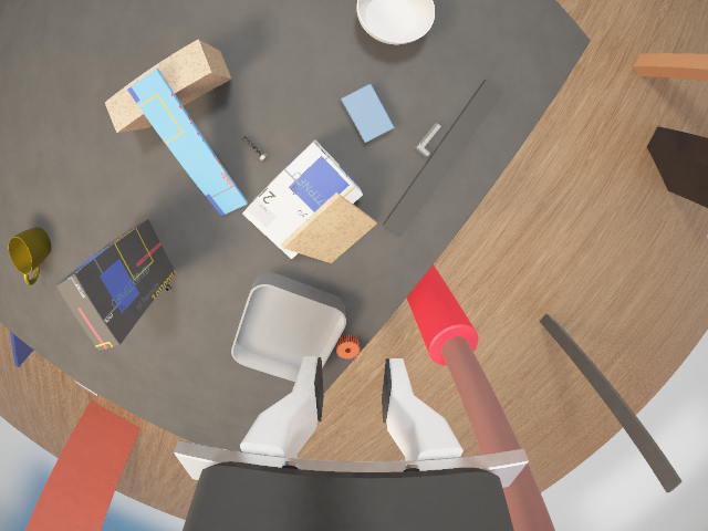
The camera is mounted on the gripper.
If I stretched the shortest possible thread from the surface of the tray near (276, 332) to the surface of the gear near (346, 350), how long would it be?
Approximately 0.011 m.
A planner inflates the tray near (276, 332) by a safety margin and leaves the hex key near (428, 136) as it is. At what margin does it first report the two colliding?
Approximately 0.234 m.
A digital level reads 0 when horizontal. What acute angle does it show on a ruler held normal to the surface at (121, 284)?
Approximately 0°.
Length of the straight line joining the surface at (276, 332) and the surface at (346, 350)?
Approximately 0.117 m.
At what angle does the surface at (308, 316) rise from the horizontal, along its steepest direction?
Approximately 0°.
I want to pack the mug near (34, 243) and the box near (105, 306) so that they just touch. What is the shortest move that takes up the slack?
Approximately 0.190 m.
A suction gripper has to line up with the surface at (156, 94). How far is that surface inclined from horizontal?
Approximately 26°.
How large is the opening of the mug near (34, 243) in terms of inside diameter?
Approximately 0.068 m.
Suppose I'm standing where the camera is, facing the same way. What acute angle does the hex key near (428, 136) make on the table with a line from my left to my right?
Approximately 53°.
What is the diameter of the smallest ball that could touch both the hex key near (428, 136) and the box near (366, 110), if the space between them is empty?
Approximately 0.039 m.
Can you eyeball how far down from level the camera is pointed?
Approximately 64°.
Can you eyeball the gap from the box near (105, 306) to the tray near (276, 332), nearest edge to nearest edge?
Approximately 0.120 m.
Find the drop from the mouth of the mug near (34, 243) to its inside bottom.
Approximately 0.058 m.
